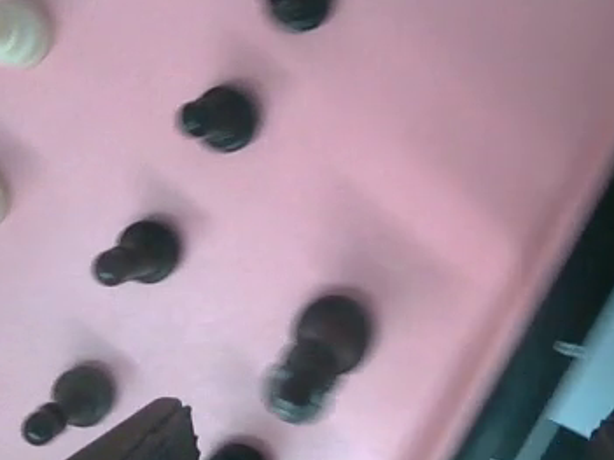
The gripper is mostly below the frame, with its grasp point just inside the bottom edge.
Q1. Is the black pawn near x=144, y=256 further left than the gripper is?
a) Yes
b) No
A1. a) Yes

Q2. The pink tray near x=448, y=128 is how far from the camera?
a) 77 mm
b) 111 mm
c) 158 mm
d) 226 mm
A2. c) 158 mm

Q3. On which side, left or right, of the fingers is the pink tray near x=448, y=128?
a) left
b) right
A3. b) right

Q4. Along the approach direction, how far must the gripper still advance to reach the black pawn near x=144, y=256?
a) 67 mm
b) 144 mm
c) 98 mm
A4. a) 67 mm

